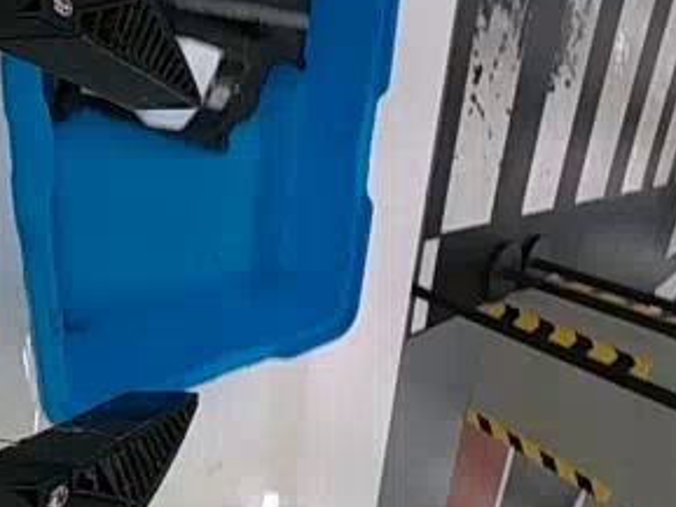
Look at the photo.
[request] In terms of depth, which comes first from the camera: the labelled packet @ <249, 99> or the surface at <651, 438>?
[reply] The labelled packet @ <249, 99>.
[request] In terms of depth, which comes first from the camera: the surface at <8, 92> or the surface at <630, 73>?
[reply] The surface at <8, 92>.
[request] In terms of depth, which comes first from the camera: the surface at <115, 288> or the surface at <569, 1>?
[reply] The surface at <115, 288>.
[request] In terms of depth, which comes first from the camera: the surface at <125, 262> or the surface at <595, 477>?
[reply] The surface at <125, 262>.
[request] Compute the norm of the vector from the surface at <569, 1> to the labelled packet @ <249, 99>. No need to be exact.
[reply] 2.4 metres.
